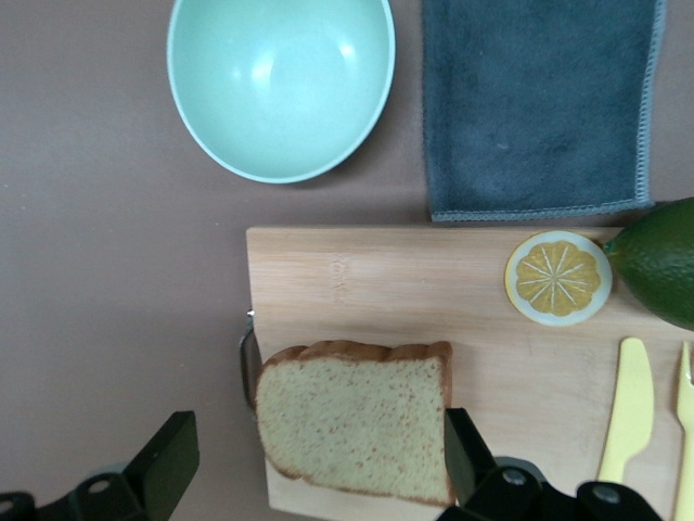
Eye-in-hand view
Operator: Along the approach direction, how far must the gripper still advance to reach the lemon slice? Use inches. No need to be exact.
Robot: around 3 inches
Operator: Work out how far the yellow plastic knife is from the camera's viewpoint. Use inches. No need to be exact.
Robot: around 10 inches
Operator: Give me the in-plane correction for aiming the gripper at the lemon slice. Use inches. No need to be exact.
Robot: right: 5 inches / up: 2 inches
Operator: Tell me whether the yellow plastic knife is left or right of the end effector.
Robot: right
